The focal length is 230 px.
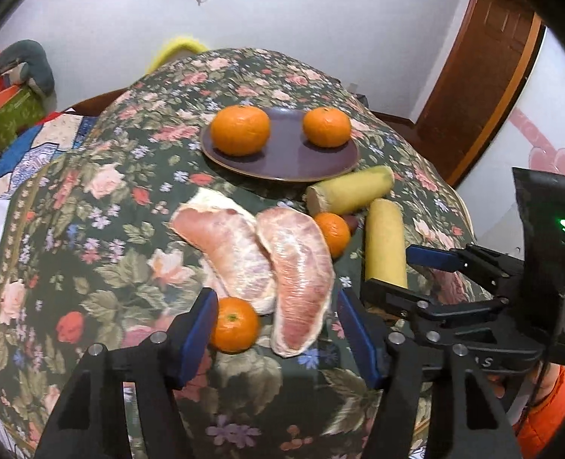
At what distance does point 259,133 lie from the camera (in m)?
0.227

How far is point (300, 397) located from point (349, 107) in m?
0.538

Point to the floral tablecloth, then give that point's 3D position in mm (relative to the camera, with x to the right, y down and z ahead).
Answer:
(88, 284), at (-137, 38, 118)

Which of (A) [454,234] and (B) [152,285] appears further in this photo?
(A) [454,234]

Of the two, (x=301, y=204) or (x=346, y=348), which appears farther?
(x=301, y=204)

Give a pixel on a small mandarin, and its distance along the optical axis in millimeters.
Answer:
(234, 325), 119 millimeters

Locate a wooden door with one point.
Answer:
[477,77]

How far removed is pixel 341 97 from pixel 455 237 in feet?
1.406

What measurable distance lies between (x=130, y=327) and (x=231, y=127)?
0.653 feet

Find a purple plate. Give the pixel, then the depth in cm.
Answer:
(288, 159), 26.2 cm

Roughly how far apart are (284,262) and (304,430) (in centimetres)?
10.9

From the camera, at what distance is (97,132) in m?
0.337

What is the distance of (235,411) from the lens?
9.9 centimetres

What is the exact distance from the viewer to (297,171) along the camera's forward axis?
24.4 centimetres

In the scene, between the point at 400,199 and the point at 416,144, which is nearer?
the point at 400,199

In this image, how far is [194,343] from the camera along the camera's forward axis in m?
0.076

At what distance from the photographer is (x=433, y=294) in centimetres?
18.0

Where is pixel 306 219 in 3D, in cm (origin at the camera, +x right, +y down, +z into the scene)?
(1.7, -0.7, 16.5)

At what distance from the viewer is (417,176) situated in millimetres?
334

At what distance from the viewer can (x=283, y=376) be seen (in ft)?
0.396

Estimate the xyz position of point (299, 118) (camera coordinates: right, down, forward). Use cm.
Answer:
(2.5, -16.7, 32.1)
